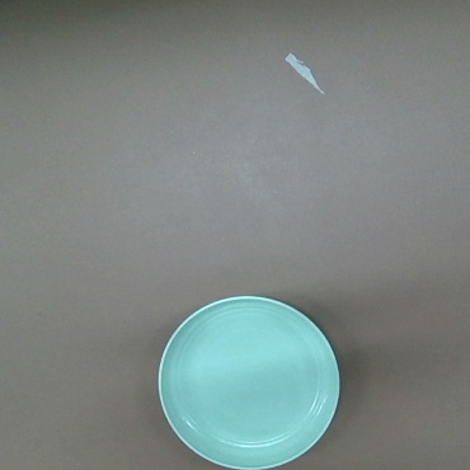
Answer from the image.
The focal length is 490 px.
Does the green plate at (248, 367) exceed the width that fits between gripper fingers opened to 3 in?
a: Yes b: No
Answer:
a
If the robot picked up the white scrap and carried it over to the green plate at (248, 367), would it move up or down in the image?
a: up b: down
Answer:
b
